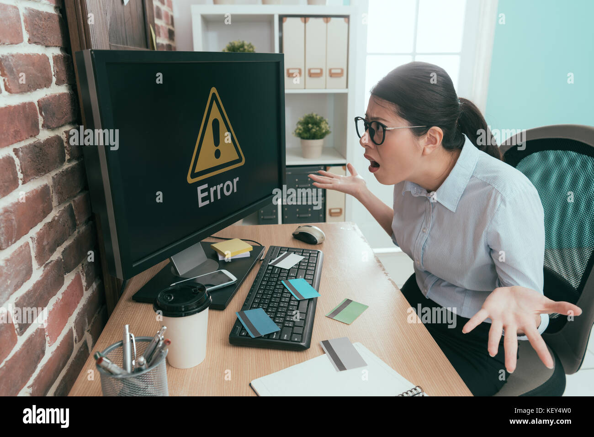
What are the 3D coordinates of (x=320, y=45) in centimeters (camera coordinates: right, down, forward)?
(12, -91, 219)

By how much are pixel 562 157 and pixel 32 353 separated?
1.25m

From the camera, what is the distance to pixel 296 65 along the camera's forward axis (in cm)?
221

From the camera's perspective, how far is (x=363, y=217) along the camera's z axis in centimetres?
303

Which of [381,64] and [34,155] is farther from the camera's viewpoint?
[381,64]

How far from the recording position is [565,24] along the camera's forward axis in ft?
8.79

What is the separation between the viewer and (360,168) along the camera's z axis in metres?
2.89

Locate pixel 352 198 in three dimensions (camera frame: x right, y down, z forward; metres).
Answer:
(0.33, -0.12, 2.43)

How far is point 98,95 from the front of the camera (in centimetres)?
70

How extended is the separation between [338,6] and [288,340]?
1.90 meters

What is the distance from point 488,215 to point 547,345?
41 cm

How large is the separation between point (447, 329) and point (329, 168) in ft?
4.46

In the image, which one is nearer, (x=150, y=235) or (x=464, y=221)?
(x=150, y=235)

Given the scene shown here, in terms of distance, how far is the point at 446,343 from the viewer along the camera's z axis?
1.12 meters

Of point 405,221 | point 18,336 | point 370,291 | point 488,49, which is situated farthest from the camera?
point 488,49

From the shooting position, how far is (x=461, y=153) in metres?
1.12

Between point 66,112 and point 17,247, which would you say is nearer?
point 17,247

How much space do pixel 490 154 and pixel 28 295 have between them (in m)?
1.20

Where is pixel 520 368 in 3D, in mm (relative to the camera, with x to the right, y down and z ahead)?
(542, 363, 1003)

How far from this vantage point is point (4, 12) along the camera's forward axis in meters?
0.64

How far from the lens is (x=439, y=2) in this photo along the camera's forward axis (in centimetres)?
271

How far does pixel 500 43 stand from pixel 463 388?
8.82 feet

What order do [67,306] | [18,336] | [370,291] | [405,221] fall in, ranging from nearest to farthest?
[18,336] < [67,306] < [370,291] < [405,221]
